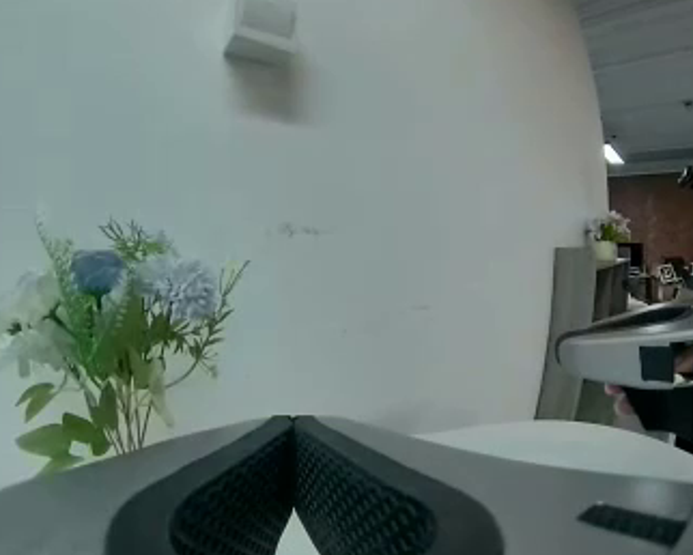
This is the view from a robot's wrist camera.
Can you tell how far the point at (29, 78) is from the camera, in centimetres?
approx. 19.5 centimetres
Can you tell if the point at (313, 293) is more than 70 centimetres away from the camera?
no
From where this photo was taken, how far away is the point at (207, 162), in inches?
approx. 13.0 inches
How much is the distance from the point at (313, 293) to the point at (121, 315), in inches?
approx. 11.1 inches
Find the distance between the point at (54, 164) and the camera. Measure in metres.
approx. 0.228 metres
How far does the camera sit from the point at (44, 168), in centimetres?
approx. 22.2 centimetres
